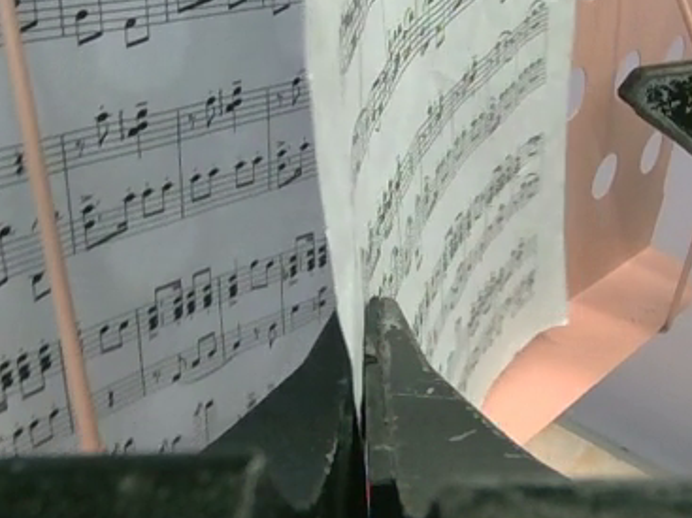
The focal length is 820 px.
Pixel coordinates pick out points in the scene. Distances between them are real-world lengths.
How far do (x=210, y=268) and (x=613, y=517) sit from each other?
0.18 m

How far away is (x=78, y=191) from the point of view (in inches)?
6.96

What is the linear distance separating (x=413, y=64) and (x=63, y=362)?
0.10m

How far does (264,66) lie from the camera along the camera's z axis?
19.9cm

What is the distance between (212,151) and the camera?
0.20 metres

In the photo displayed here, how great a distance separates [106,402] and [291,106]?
0.09 m

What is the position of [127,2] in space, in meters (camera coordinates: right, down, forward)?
(-0.046, -0.054, 0.168)

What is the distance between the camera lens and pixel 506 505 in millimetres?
34

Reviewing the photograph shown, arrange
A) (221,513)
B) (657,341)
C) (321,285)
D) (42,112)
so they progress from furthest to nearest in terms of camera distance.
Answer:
(657,341), (321,285), (42,112), (221,513)

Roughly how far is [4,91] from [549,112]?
0.541ft

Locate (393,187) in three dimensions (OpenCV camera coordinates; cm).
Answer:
(0.9, -1.4, 15.6)

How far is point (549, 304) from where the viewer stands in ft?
1.00

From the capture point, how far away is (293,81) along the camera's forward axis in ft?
0.68

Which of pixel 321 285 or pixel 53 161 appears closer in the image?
pixel 53 161

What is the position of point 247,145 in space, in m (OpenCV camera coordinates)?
(-0.024, -0.029, 0.204)

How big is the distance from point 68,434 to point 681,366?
824 millimetres

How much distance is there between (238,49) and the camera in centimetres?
19.2

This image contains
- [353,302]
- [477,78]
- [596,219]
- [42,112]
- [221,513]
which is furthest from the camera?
[596,219]

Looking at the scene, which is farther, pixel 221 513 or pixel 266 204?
pixel 266 204

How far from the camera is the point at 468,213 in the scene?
221 millimetres

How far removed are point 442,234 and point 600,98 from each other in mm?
138

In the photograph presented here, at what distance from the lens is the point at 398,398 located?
97mm
